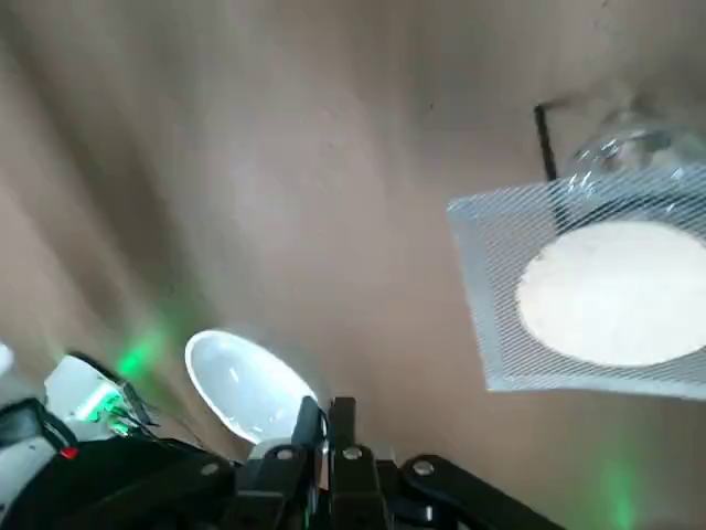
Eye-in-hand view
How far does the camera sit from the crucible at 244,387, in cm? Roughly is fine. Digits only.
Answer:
22
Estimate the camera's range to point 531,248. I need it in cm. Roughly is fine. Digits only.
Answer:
19
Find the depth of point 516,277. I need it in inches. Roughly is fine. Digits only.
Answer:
8
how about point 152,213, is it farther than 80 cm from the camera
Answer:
No.
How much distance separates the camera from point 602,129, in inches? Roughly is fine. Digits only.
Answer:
10
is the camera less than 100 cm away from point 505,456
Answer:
Yes.
